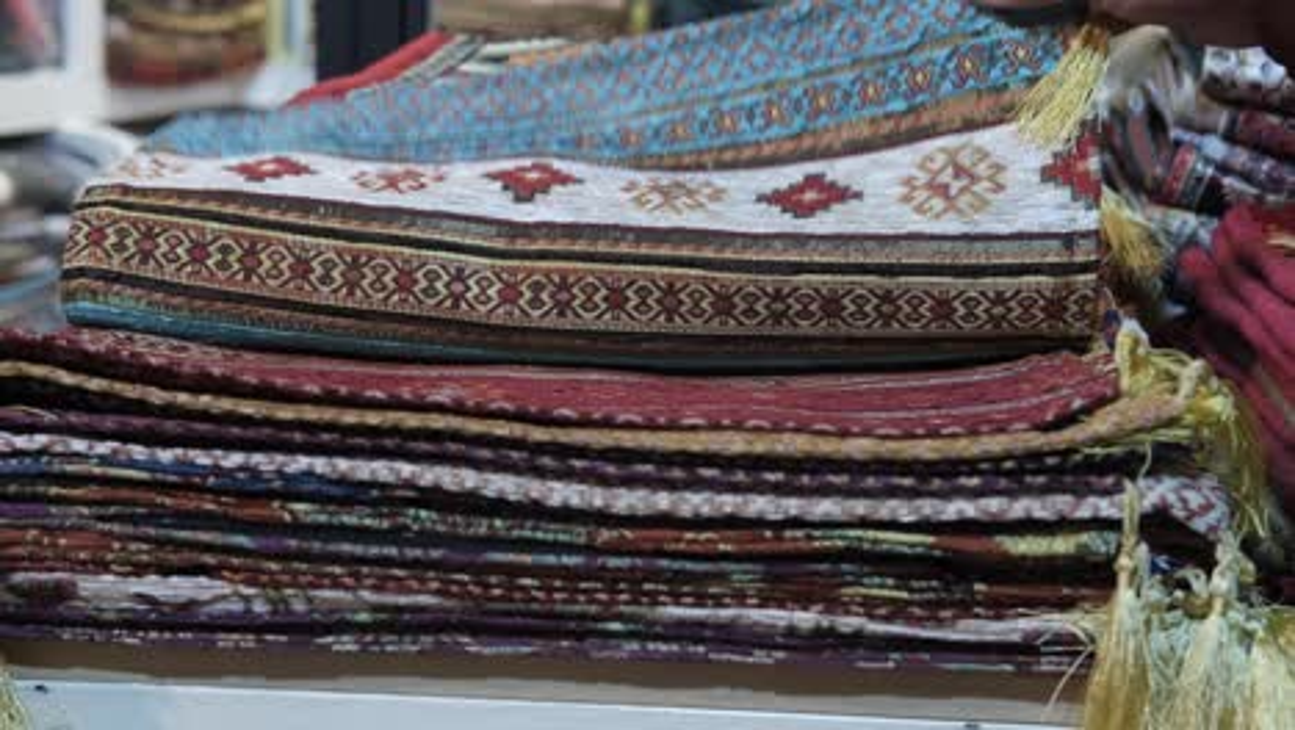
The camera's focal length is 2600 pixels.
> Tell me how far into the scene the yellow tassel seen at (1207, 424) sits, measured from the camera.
Approximately 98.9cm.
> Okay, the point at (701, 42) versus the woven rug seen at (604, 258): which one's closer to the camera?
The woven rug seen at (604, 258).
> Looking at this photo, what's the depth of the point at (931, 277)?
Approximately 104.9cm.
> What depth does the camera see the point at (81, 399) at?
Approximately 98.7cm.
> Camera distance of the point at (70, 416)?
Approximately 98.2cm.
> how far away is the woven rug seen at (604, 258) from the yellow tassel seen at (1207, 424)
Approximately 24.9cm.
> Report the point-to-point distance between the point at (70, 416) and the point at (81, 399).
Approximately 0.9cm.
